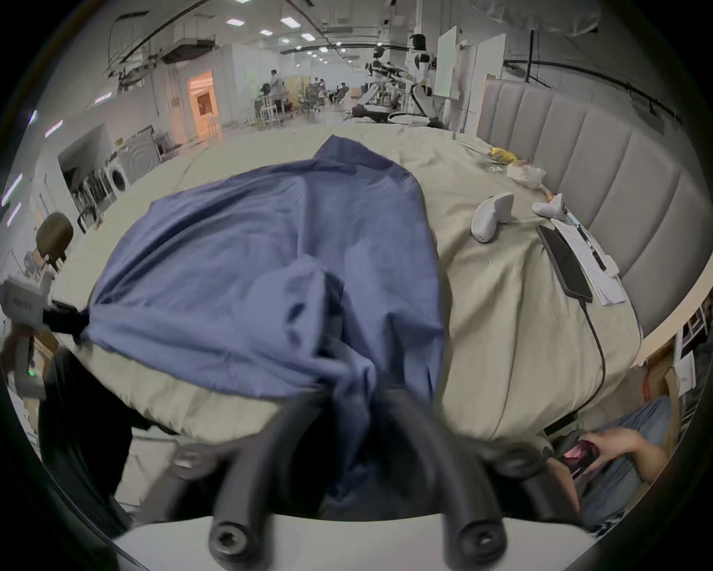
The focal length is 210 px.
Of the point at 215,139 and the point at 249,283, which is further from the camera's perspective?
the point at 215,139

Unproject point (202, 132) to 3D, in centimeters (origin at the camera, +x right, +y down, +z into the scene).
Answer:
(-482.5, -479.3, 423.7)

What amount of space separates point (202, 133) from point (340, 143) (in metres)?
7.64

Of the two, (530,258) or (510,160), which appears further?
(510,160)

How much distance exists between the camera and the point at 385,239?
9.51 inches

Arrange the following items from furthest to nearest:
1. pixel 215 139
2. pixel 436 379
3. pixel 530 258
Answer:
pixel 215 139, pixel 530 258, pixel 436 379

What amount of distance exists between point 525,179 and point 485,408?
22.96 inches

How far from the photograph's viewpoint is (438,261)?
232 millimetres

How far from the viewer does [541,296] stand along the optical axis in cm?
19.9

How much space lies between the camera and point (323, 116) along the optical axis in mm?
3972

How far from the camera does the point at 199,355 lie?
162 mm

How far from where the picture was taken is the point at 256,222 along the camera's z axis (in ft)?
0.90

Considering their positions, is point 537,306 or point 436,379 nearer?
point 436,379

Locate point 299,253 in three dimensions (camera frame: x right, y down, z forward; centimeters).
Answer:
(-6.5, -3.6, 22.8)

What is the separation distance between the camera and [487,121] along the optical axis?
2.132 feet

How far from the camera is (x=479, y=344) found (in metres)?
0.17

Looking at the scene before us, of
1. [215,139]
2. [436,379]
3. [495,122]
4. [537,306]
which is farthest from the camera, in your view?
[215,139]

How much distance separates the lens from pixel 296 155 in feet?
1.53

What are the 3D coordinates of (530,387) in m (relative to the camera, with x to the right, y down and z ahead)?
(0.159, 0.093, 0.134)

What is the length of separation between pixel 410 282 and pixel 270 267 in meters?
0.15

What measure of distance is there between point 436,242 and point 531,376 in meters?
0.19

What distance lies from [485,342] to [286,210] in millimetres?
302

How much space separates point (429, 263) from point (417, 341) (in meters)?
0.09
